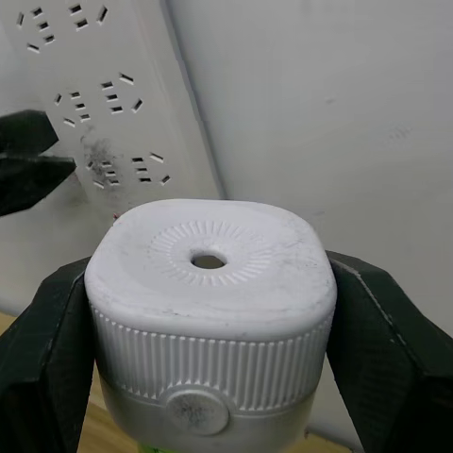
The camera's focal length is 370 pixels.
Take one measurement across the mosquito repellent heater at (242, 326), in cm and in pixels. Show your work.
Physical size ≈ 4.8 cm
Endpoints: (93, 326), (330, 326)
Size in the image = 330 - 93 = 237 px
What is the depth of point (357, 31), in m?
0.148
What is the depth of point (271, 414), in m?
0.073
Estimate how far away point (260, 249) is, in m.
0.091
